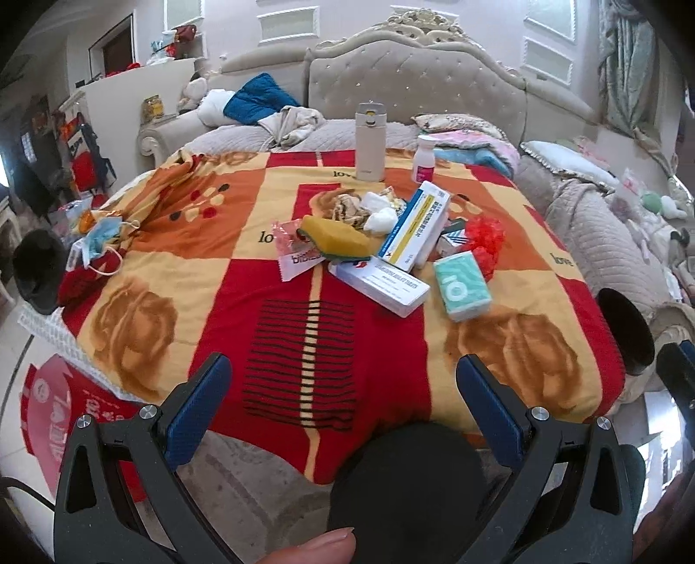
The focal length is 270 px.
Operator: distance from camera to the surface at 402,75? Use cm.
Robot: 124.2 cm
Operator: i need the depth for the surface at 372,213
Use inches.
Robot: 15.6 in
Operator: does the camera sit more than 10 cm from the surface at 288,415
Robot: yes
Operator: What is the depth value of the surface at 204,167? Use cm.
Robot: 61.5 cm
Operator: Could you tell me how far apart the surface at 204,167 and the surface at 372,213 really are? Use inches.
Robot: 20.6 in
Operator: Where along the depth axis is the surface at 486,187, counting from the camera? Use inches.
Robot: 22.1 in
